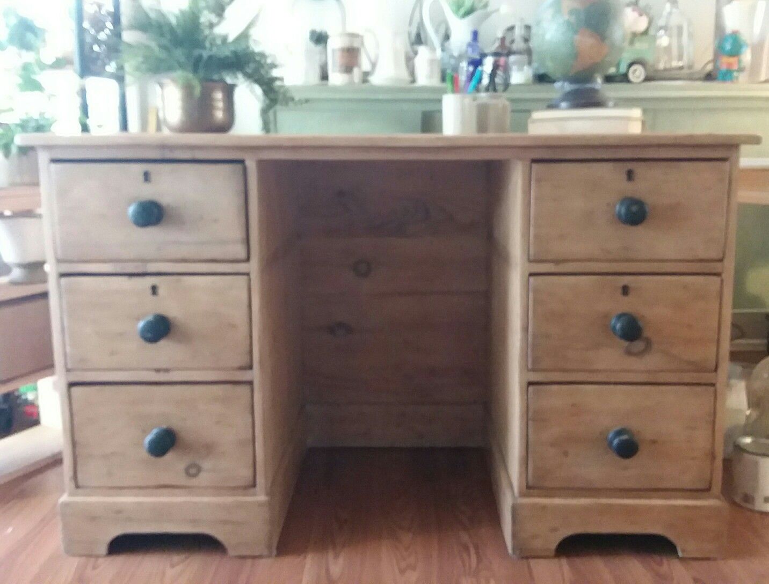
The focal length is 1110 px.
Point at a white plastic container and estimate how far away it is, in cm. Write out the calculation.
Pixel: (587, 121)
Opposite edges: (529, 122), (643, 120)
Apparent size = √((643 − 529)² + (122 − 120)²) = 114 px
Physical size ≈ 22.4 cm
Depth = focal length × physical size ÷ apparent size = 1110 × 22.4 ÷ 114 = 218.1 cm
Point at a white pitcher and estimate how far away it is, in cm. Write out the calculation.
Pixel: (391, 59)
Opposite edges: (390, 85), (393, 30)
Apparent size = √((393 − 390)² + (85 − 30)²) = 55 px
Physical size ≈ 13.4 cm
Depth = focal length × physical size ÷ apparent size = 1110 × 13.4 ÷ 55 = 270.4 cm
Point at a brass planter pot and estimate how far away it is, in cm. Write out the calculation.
Pixel: (197, 106)
Opposite edges: (161, 103), (234, 109)
Apparent size = √((234 − 161)² + (109 − 103)²) = 73 px
Physical size ≈ 14.1 cm
Depth = focal length × physical size ÷ apparent size = 1110 × 14.1 ÷ 73 = 214.4 cm
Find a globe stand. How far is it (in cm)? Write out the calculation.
Pixel: (580, 96)
Opposite edges: (551, 101), (613, 101)
Apparent size = 613 − 551 = 62 px
Physical size ≈ 12.7 cm
Depth = focal length × physical size ÷ apparent size = 1110 × 12.7 ÷ 62 = 227.4 cm
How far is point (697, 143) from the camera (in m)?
1.993
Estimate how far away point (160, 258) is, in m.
2.052
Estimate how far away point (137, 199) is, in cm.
203.5
